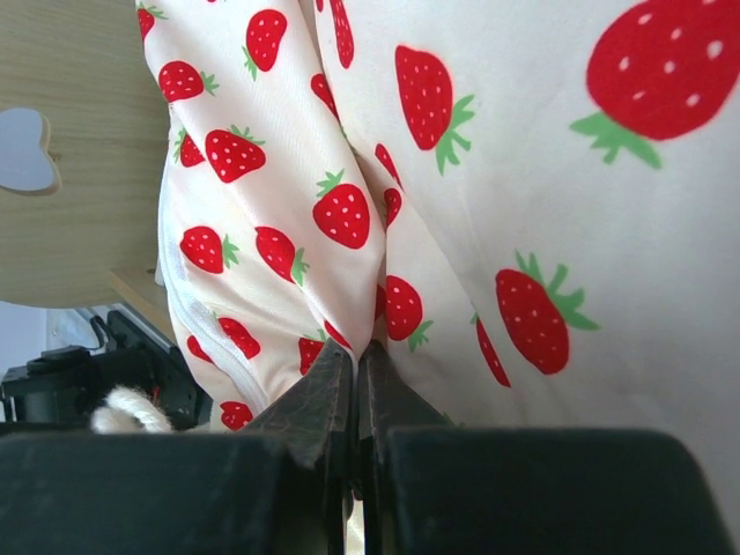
- The spot at pixel 24,100 farther than the spot at pixel 570,311 by? In centimetres, please.
- I'd say 19.9 cm.
- Measure the spot at pixel 570,311 to the spot at pixel 548,24, straight line. In centimetres, please.
- Around 3.8 cm, point to point.
- please estimate depth for the spot at pixel 101,332
In centimetres, please.
- It's 62.8 cm away.
